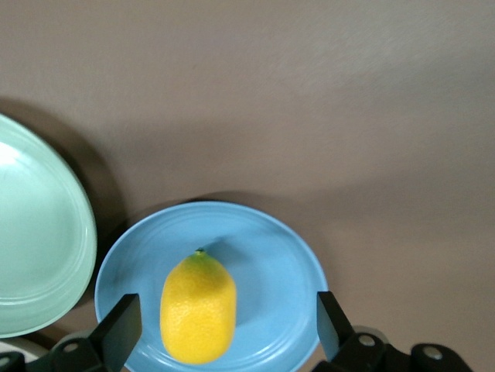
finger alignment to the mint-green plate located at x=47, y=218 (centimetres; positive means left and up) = 15.3, 2.5
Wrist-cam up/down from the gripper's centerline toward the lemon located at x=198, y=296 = down
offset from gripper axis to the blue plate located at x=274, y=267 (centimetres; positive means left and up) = -3.3, -2.1
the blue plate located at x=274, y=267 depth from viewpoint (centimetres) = 26.0
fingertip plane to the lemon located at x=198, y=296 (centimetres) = 4.8
